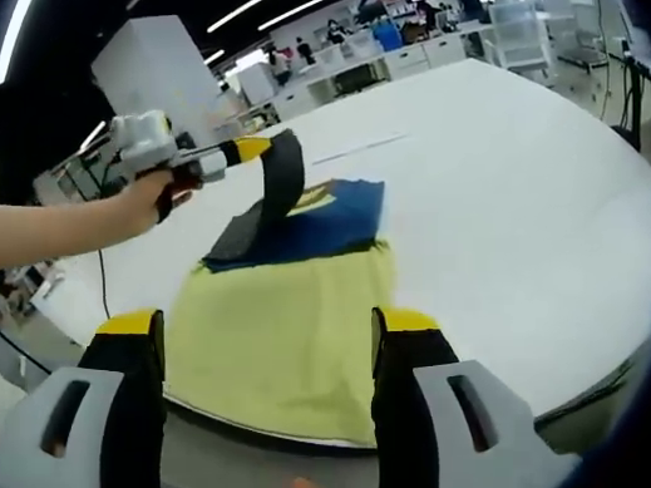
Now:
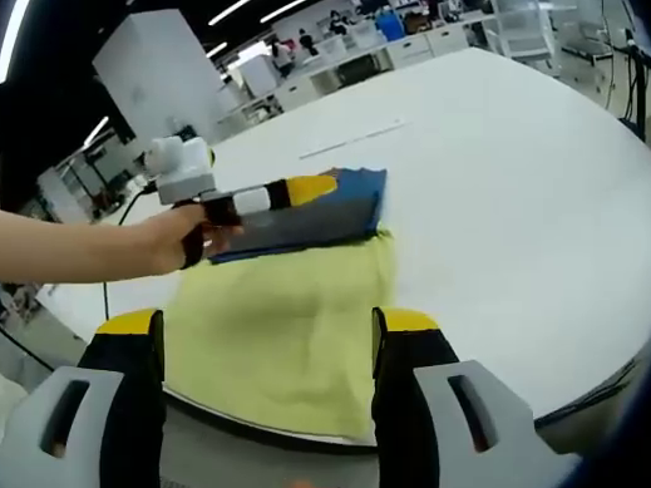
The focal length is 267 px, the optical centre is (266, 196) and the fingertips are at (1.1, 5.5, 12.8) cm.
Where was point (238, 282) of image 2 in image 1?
[239, 290]
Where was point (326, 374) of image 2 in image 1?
[327, 378]
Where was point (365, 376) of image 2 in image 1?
[365, 379]
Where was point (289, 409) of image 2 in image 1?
[290, 413]
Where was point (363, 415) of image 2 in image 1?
[364, 418]
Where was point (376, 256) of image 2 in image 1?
[375, 266]
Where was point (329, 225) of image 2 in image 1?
[327, 236]
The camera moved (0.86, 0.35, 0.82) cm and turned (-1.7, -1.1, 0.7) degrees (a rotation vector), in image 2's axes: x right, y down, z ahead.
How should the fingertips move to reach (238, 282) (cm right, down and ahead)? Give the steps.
In image 1: (239, 290)
Lens distortion: small
With the camera's turn undone = (239, 290) rotated by (1.7, 1.1, -0.7) degrees = (245, 281)
Parallax in x = 245 - 238 = 7 px, too small to triangulate
Depth by eye: about 37.7 cm
Right of the camera: about -4.1 cm
Down from the camera: about 12.7 cm
Offset = (right, down, depth) - fingertips = (-4.1, 12.7, 37.7) - (1.1, 5.5, 12.8) = (-5.2, 7.2, 24.9) cm
Between the fingers? no
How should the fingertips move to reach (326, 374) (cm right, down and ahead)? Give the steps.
In image 1: (327, 378)
Lens distortion: too large to triangulate
Depth by eye: about 19.5 cm
Right of the camera: about 5.4 cm
Down from the camera: about 15.9 cm
Offset = (right, down, depth) - fingertips = (5.4, 15.9, 19.5) - (1.1, 5.5, 12.8) = (4.3, 10.4, 6.7) cm
Between the fingers? no
